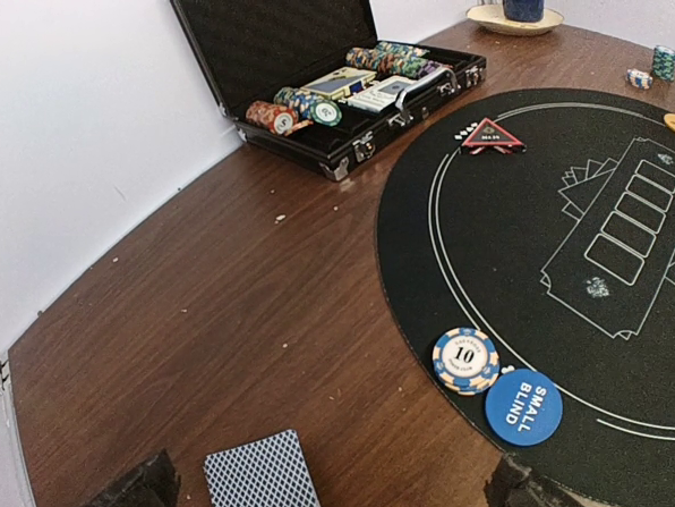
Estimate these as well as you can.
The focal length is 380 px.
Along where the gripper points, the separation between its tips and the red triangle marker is 31.9 cm.
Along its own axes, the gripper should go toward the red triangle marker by 16.1 cm to the right and 8.2 cm up.
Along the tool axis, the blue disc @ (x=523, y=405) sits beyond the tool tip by 8.8 cm.
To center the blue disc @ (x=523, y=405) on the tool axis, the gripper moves 11.3 cm to the right and 6.0 cm down.
